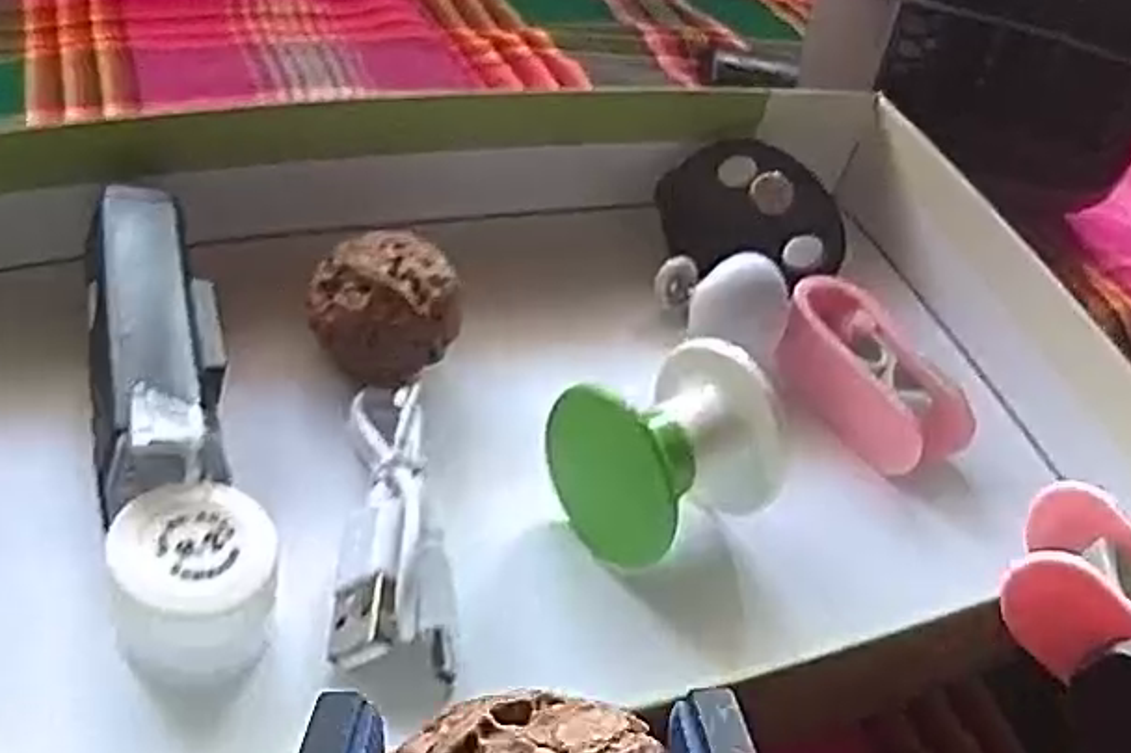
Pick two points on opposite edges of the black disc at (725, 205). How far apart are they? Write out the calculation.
Real span ~ 4.5 cm
Edges: (653, 201), (842, 214)
Span in pixels = sqrt((842 - 653)**2 + (214 - 201)**2) = 189 px
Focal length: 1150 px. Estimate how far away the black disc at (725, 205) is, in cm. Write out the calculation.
Depth = focal length * real span / span in pixels = 1150 * 4.5 / 189 = 27.4 cm
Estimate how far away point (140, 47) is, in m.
0.299
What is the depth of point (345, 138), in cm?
23.4
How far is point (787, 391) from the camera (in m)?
0.248
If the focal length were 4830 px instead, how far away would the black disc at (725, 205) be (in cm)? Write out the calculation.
Depth = focal length * real span / span in pixels = 4830 * 4.5 / 189 = 115.0 cm
